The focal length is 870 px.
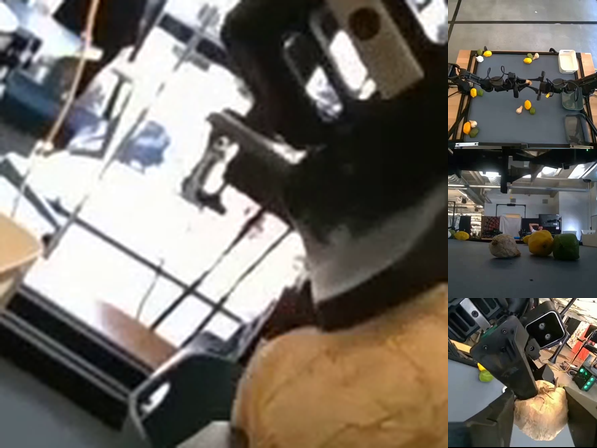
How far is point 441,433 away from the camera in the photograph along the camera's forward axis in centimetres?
8.7

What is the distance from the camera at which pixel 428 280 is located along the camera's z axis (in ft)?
0.343

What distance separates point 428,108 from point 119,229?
299.2 centimetres

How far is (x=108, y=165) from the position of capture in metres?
3.113

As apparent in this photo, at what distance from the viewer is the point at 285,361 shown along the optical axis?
9.8cm

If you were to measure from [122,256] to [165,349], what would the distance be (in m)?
2.350

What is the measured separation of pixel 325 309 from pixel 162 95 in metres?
3.024

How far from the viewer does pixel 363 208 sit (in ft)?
0.487

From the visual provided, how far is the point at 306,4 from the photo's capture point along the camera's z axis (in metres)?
0.182

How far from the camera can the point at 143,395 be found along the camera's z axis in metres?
0.449

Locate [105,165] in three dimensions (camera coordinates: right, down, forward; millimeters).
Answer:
(-406, -199, 3101)

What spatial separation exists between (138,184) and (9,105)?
1.847 ft

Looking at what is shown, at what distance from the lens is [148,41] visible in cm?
307.8

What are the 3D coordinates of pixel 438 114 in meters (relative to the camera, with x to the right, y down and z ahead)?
(0.038, -0.019, 0.155)

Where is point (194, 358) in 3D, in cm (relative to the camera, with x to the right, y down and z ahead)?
(-1.7, 8.0, 51.4)

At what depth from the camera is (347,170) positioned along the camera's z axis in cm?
15.8

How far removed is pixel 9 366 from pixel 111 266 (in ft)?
8.125

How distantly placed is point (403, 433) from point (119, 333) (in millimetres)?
580
